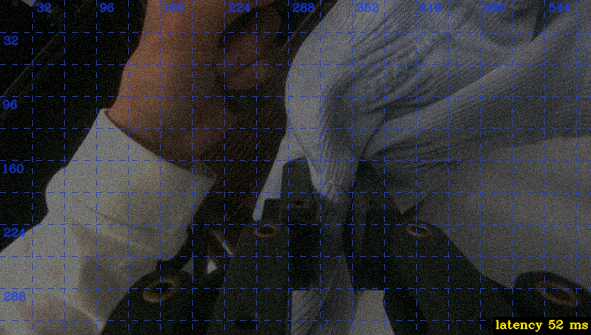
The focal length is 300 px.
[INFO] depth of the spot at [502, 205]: 270 mm.
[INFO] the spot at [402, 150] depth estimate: 98 mm.
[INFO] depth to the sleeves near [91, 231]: 169 mm.
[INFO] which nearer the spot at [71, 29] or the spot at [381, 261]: The spot at [381, 261].
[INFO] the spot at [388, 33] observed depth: 86 mm.
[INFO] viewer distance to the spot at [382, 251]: 75 mm.
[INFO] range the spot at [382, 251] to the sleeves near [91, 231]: 165 mm.
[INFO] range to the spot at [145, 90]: 154 mm.
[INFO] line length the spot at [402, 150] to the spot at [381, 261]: 39 mm.
